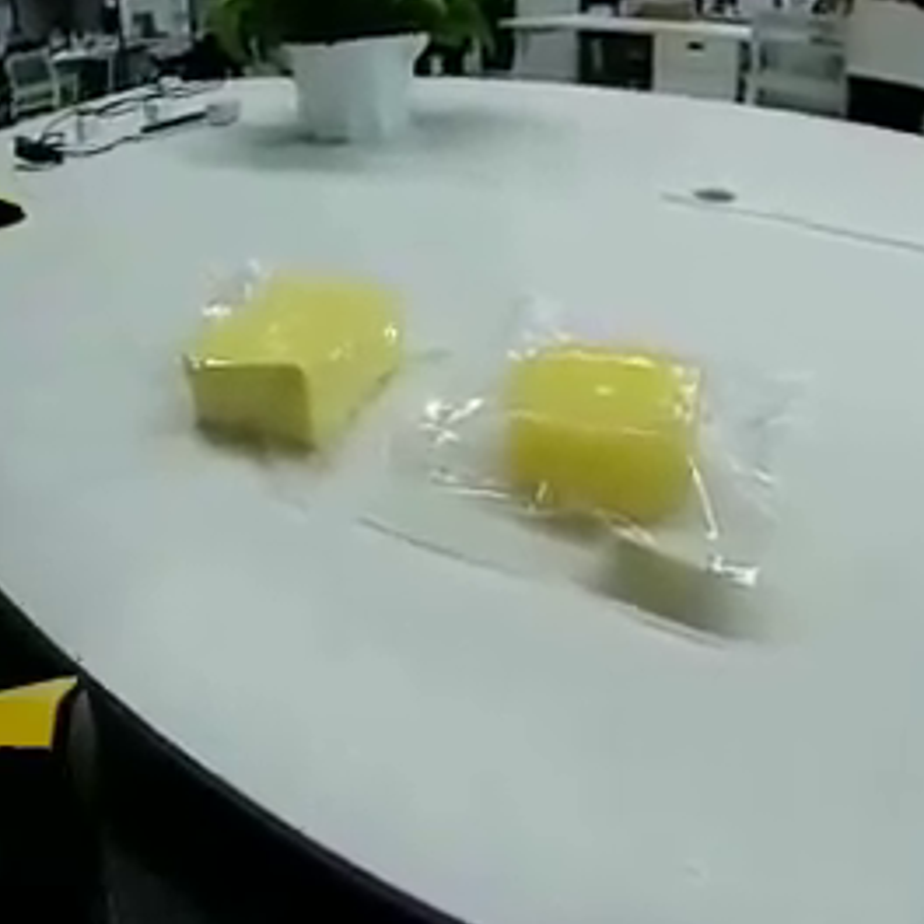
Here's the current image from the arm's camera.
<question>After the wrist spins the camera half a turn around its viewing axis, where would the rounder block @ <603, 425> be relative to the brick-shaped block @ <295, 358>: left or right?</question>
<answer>Left</answer>
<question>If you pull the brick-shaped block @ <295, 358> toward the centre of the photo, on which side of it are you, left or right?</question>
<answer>Right</answer>
